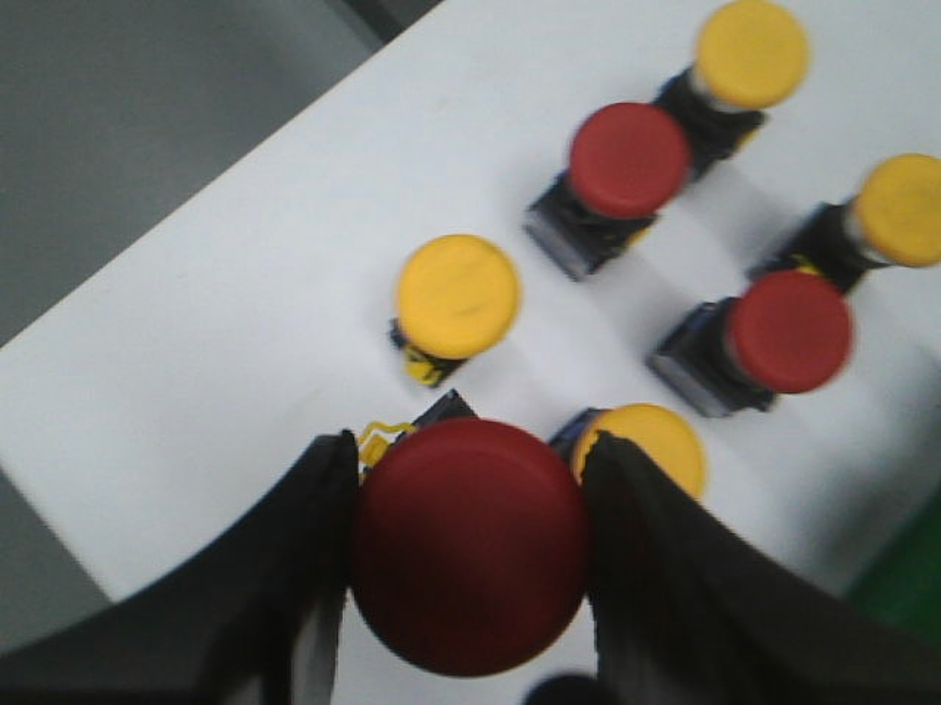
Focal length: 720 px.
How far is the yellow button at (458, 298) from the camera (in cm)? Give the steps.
Physical span ≈ 3.7 cm
Edge pixels: (458, 235), (458, 359)
Apparent span = 359 - 235 = 124 px
Depth = focal length · physical span / apparent span = 720 · 3.7 / 124 = 21.5 cm
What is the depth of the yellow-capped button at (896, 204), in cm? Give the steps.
Physical span ≈ 3.5 cm
Edge pixels: (896, 156), (896, 263)
Apparent span = 263 - 156 = 107 px
Depth = focal length · physical span / apparent span = 720 · 3.5 / 107 = 23.6 cm
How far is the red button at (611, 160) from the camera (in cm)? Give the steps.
Physical span ≈ 3.8 cm
Edge pixels: (569, 160), (688, 160)
Apparent span = 688 - 569 = 119 px
Depth = focal length · physical span / apparent span = 720 · 3.8 / 119 = 23.0 cm
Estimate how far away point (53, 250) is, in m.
1.026
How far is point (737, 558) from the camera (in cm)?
8.2
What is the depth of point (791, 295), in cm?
22.1
